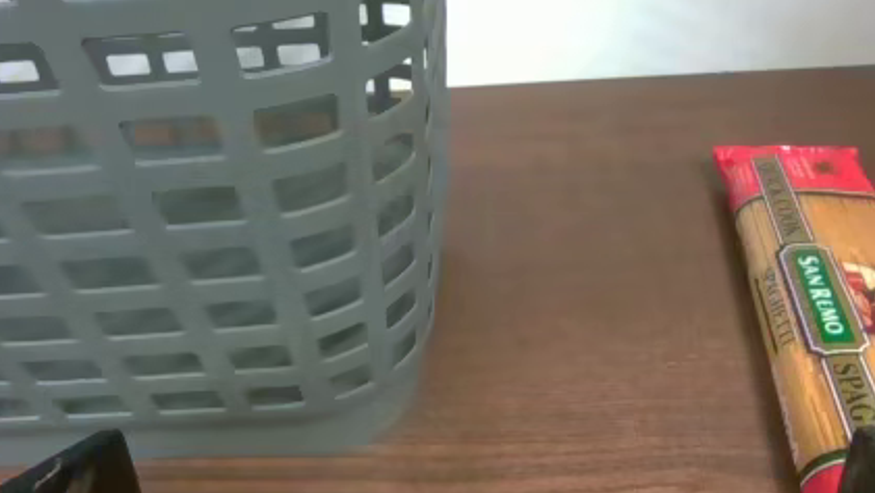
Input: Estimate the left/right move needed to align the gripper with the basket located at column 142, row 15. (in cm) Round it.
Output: 8 cm to the left.
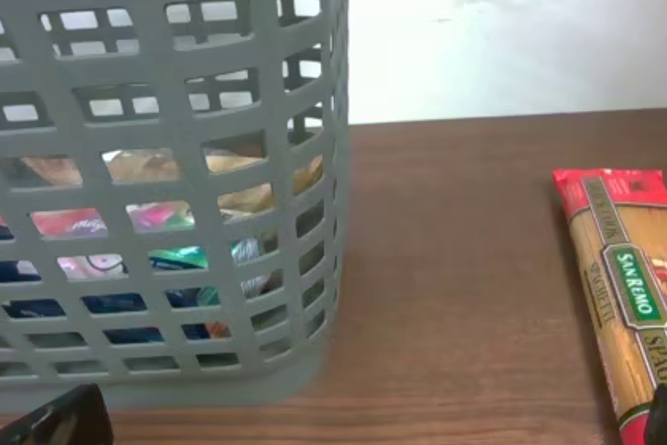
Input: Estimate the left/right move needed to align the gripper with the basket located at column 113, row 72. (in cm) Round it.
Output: 8 cm to the left.
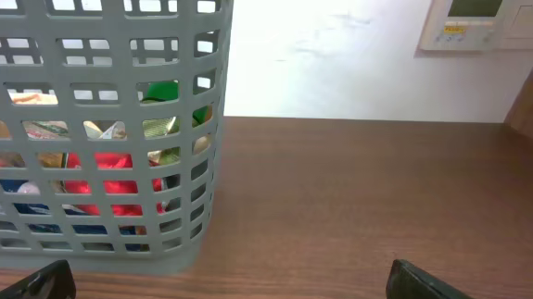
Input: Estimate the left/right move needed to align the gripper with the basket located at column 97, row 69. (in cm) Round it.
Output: 7 cm to the left.
